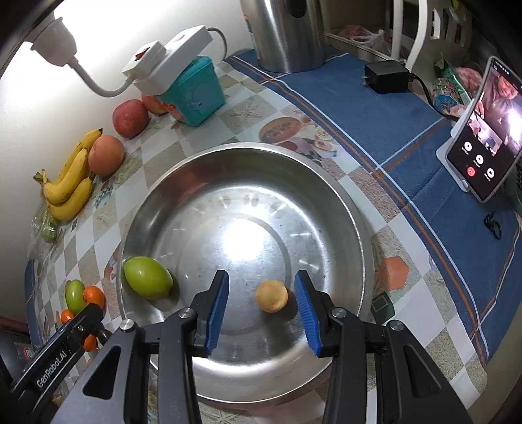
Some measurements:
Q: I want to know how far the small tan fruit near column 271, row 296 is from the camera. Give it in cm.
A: about 14.3 cm
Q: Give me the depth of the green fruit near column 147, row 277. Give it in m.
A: about 0.158 m
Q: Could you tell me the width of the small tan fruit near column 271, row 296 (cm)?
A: about 2.6 cm
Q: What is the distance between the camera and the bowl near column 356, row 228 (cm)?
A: about 13.1 cm
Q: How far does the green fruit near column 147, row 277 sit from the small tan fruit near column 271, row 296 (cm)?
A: about 11.3 cm
